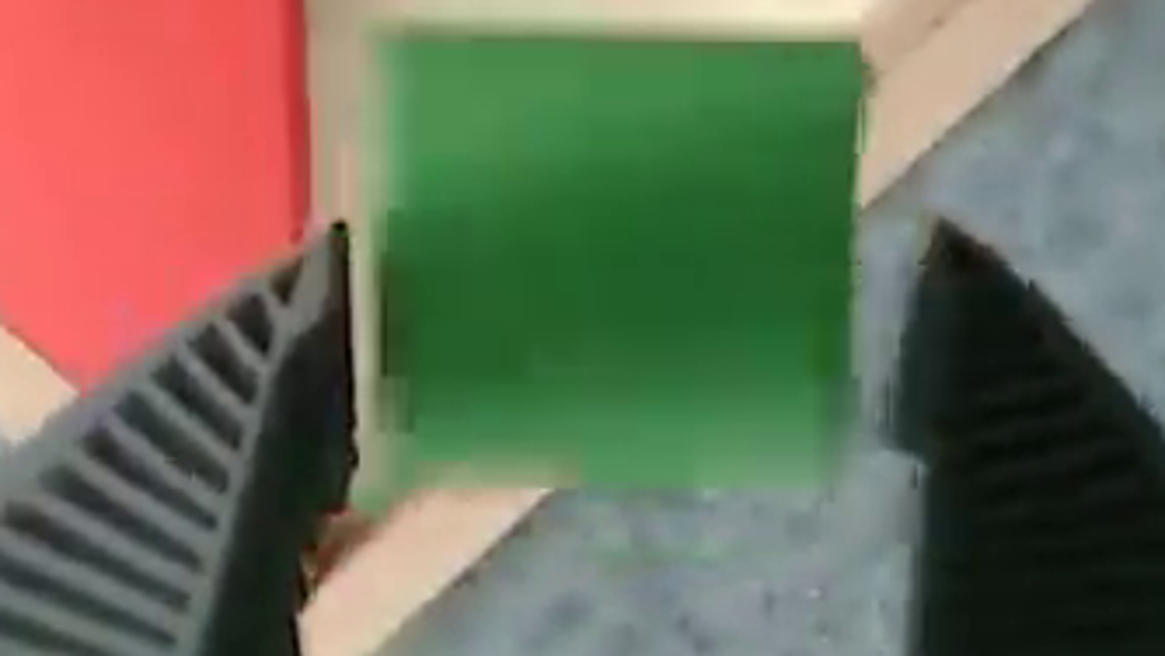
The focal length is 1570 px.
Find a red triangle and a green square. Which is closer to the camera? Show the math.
Red triangle: pixel (64, 113), depth ~ 15.4 cm
Green square: pixel (615, 218), depth ~ 11.7 cm
Depths: 11.7 < 15.4
Answer: green square
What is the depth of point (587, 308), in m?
0.118
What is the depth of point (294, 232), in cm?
15.8
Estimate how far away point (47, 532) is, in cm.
9.2
